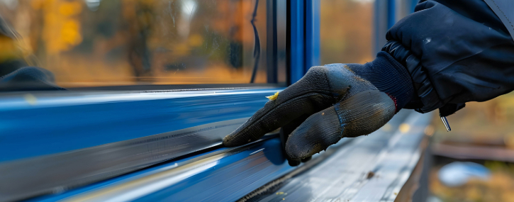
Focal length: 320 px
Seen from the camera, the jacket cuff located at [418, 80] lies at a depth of 33.9 cm.
